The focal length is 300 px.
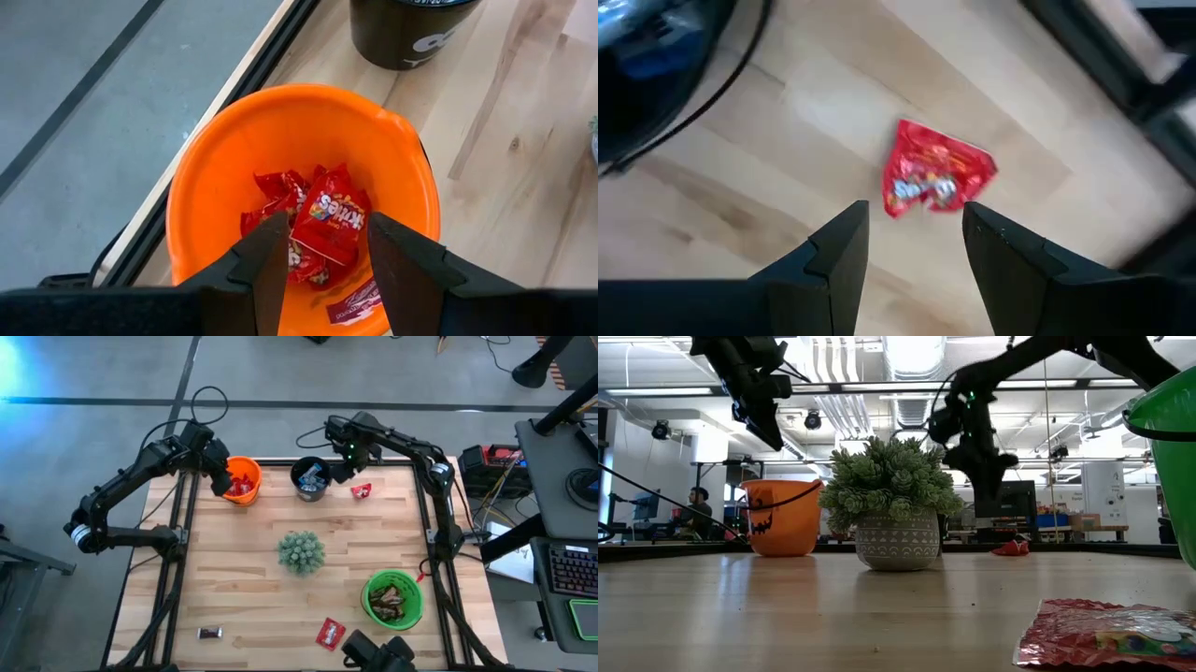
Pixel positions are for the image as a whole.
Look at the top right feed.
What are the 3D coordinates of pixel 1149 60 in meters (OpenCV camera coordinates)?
(0.162, -0.068, 0.192)

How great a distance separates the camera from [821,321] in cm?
5.3

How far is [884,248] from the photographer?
0.256 metres

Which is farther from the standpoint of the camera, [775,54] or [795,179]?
[795,179]

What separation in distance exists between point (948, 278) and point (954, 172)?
11.5cm

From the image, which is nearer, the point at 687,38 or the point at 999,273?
the point at 999,273

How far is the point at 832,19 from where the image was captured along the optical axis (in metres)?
0.182

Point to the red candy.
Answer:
(937, 181)

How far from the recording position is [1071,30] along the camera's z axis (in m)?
0.184

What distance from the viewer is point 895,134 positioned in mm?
215

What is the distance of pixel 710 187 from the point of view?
0.222m

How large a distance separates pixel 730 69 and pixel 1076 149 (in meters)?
0.249

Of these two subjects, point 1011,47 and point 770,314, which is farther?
point 1011,47

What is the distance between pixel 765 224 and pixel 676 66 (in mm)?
125

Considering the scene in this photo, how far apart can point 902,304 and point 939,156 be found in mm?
156

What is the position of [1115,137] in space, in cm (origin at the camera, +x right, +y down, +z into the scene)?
(16.6, -2.3, 22.7)

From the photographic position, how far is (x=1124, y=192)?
250 millimetres

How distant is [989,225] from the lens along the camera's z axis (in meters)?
0.086
